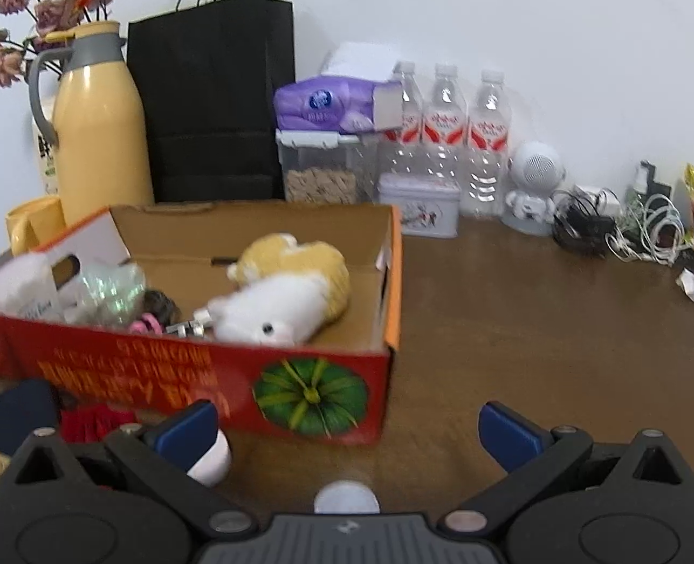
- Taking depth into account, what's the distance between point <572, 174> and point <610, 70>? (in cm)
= 19.3
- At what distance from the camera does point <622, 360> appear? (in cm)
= 27.7
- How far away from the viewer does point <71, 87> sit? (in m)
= 0.376
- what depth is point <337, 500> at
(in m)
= 0.171
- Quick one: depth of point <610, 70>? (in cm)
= 46.2
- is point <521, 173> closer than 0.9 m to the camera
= yes
